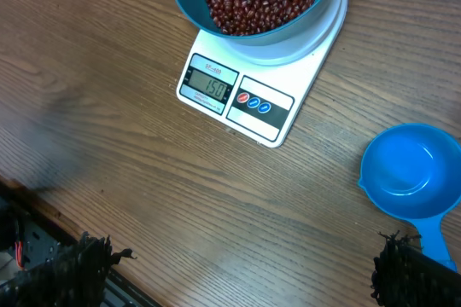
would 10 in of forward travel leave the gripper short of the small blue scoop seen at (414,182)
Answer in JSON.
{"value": false}

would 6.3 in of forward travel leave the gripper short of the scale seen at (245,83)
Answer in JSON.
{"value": true}

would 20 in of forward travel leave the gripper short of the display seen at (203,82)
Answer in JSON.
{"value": false}

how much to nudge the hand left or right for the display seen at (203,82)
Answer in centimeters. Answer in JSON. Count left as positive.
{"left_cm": 5.7}

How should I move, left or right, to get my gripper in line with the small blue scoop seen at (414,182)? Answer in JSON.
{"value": "right"}

